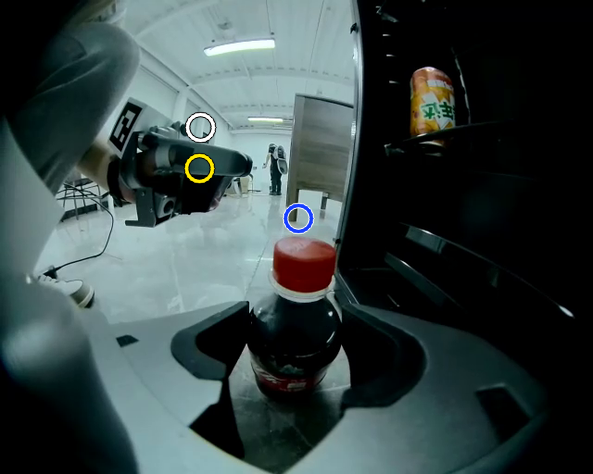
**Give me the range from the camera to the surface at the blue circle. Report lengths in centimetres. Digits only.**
98.9

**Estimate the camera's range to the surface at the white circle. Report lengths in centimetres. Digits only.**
302.2

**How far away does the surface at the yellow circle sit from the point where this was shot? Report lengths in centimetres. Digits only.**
11.8

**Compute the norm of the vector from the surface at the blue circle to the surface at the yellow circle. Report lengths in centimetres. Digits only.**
88.1

